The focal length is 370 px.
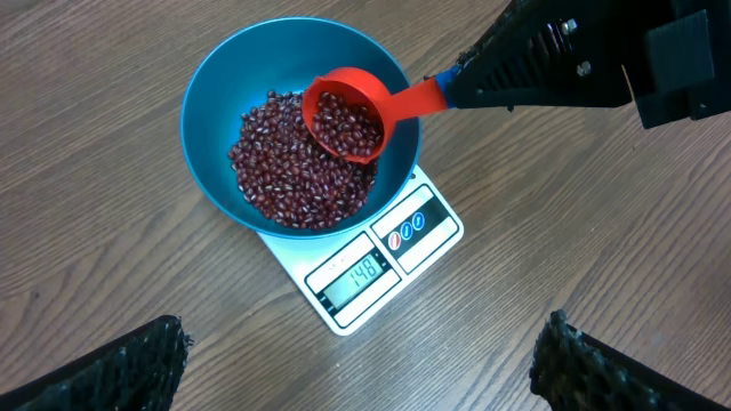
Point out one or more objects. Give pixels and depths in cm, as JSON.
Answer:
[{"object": "blue bowl", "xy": [203, 109], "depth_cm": 27.2}, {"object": "display", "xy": [363, 272], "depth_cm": 32.3}, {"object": "red scoop", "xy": [343, 114], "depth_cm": 24.7}, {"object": "scale", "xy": [432, 223], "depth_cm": 34.1}, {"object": "beans", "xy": [280, 177], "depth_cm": 29.0}]

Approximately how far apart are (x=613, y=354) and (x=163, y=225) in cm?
34.6

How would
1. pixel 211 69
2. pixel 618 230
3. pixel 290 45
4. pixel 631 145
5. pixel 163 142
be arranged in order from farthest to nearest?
pixel 631 145
pixel 618 230
pixel 163 142
pixel 290 45
pixel 211 69

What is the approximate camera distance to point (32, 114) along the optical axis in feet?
1.116

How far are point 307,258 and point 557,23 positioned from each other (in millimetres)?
240

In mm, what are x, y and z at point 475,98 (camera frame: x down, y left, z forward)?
(-57, -57, 194)

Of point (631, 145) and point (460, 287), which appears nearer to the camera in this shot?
point (460, 287)

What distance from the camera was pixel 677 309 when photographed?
37.1 centimetres

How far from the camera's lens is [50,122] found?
1.117 feet

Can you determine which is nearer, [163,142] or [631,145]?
[163,142]

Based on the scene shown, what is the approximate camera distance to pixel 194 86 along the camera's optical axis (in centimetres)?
25.6

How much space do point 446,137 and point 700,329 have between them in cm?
32.0

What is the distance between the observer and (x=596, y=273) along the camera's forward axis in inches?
14.51

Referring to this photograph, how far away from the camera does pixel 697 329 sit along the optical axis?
36.9cm

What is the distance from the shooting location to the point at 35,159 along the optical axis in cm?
33.1

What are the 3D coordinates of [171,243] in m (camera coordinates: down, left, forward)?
(0.033, 0.173, 0.327)

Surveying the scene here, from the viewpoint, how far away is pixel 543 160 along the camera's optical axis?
1.281 ft

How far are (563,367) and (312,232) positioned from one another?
219 millimetres
